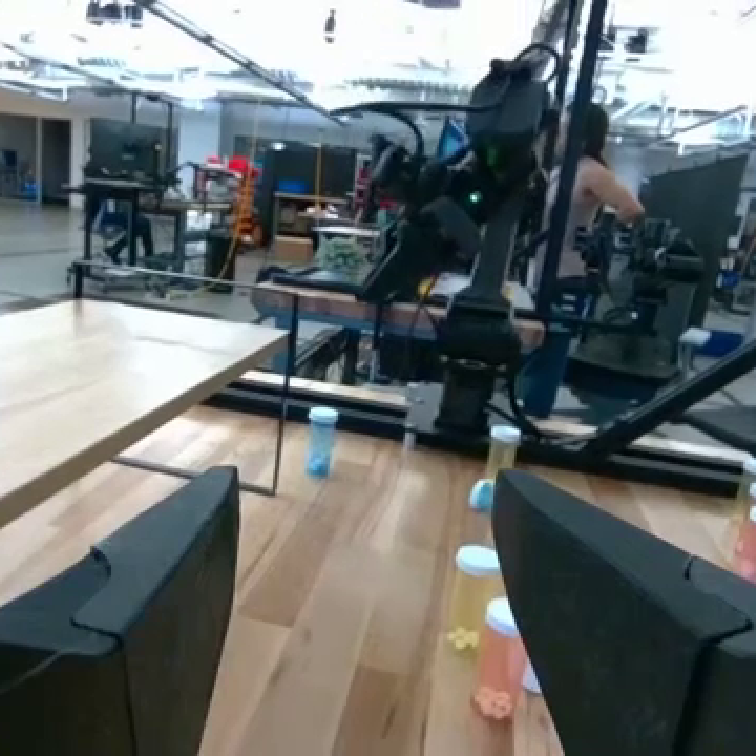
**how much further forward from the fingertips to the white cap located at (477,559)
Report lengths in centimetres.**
Approximately 24.3 centimetres.

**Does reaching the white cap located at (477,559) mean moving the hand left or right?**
Right.

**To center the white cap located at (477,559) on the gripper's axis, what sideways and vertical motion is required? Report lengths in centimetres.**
Right 8.3 centimetres, then down 17.7 centimetres.

